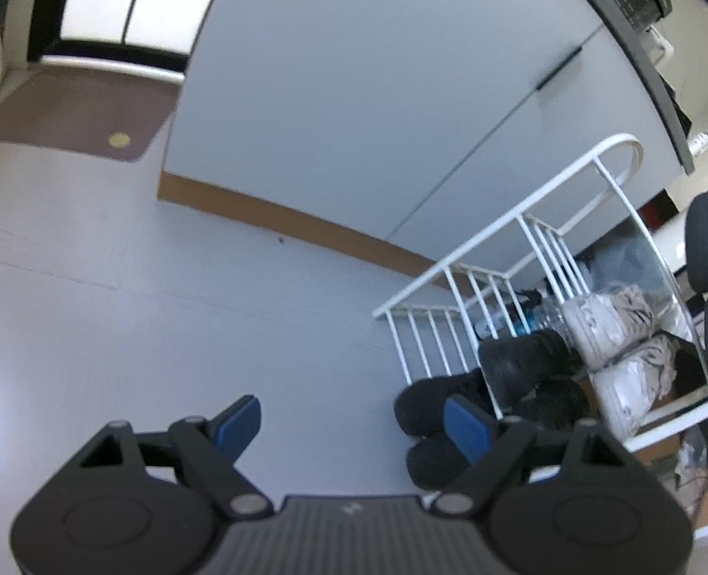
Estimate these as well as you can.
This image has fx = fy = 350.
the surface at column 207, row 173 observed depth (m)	0.528
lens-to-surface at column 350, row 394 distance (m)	0.573
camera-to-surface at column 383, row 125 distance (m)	0.486
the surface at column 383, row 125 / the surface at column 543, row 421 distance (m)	0.482
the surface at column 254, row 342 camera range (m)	0.532
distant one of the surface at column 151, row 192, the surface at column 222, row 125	surface at column 151, row 192
